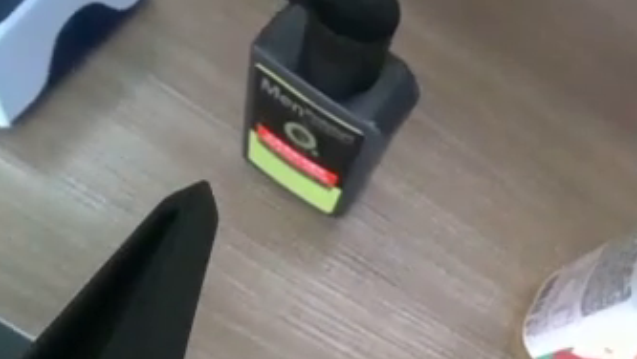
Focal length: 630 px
The spot at column 320, row 293 appears at a camera distance of 30.9 centimetres.
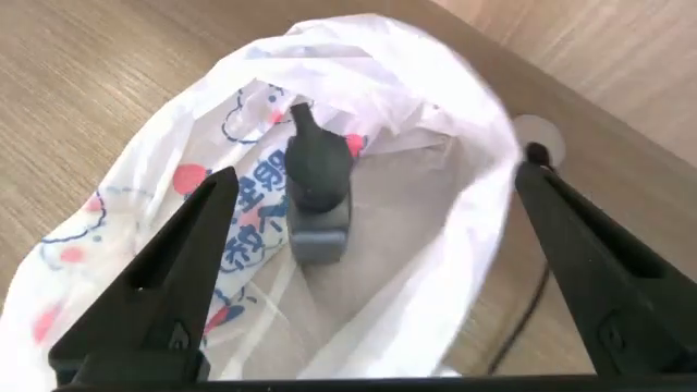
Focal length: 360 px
The bottle @ column 316, row 185 appears at a camera distance of 16.2 centimetres.
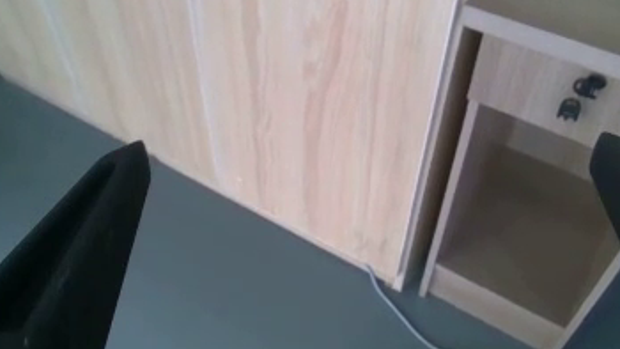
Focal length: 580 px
The spot at column 482, row 328 appears at a camera distance of 114.9 centimetres.
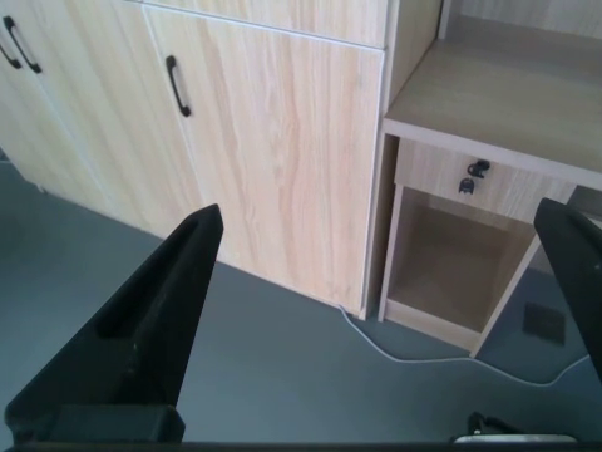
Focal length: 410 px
The cabinet doors @ column 277, row 138 appears at a camera distance of 80.9 centimetres.
